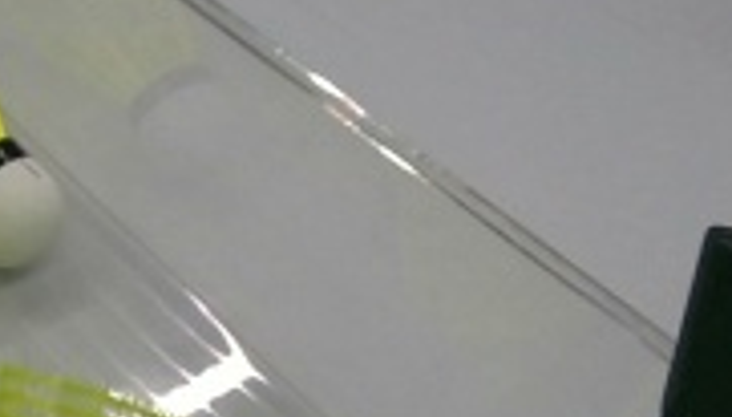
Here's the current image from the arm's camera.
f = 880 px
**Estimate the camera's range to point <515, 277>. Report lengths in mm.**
257 mm

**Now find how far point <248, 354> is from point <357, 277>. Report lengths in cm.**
4.4 cm

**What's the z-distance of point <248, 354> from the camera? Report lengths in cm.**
21.1 cm

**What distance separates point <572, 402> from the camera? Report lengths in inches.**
9.1 in

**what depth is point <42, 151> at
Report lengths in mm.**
239 mm

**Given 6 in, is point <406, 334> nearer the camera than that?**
No

